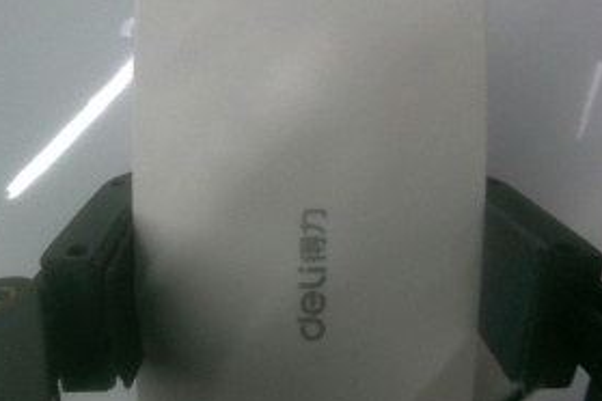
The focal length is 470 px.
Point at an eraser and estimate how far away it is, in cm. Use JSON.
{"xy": [305, 160], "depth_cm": 8.3}
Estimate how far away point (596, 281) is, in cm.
6.6
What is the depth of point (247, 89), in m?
0.083
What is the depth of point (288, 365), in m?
0.083
